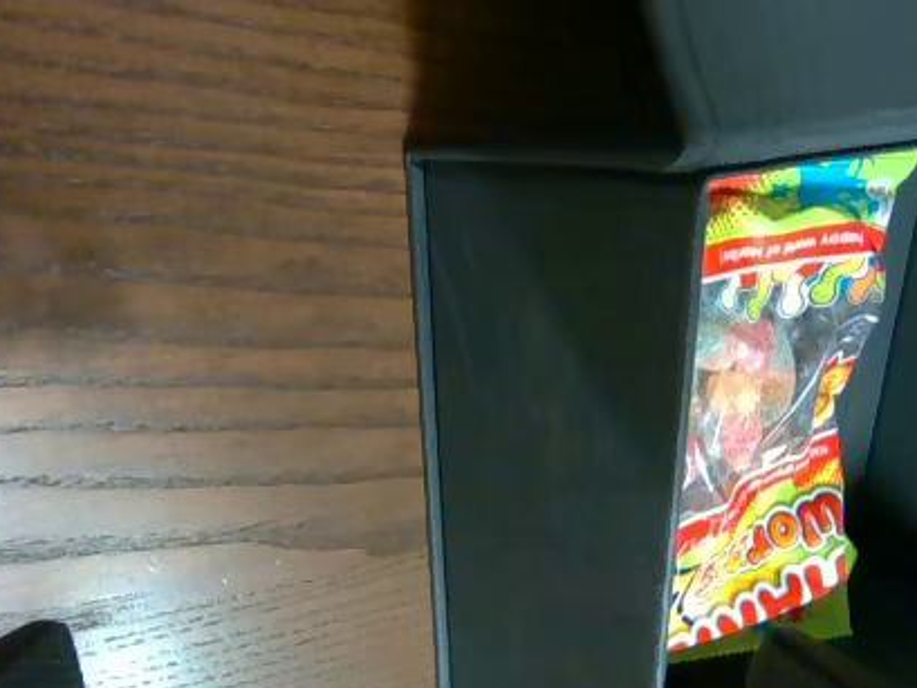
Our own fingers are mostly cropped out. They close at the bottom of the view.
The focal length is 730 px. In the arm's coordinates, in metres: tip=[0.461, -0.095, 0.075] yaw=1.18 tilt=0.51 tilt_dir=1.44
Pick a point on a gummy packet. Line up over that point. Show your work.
Gummy packet: at (792, 272)
Going straight down, the gripper lands at: (226, 446)
Error right in the image ~ 0.148 m
Error up in the image ~ 0.034 m
Image right, in the arm's axes = (cos(yaw), sin(yaw)) = (cos(1.18), sin(1.18)) = (0.381, 0.925)
Image up, in the arm's axes = (-sin(yaw), cos(yaw)) = (-0.925, 0.381)
Move = error right * image right + error up * image up = 0.148 * (0.381, 0.925) + 0.034 * (-0.925, 0.381) = (0.025, 0.150) m
Goal = tip + move = (0.461, -0.095) + (0.025, 0.150) = (0.486, 0.055) m
Distance to move = sqrt(0.025**2 + 0.150**2) = 0.152 m
Lined up already (within 0.02 m)? 0.152 >= 0.02, so no
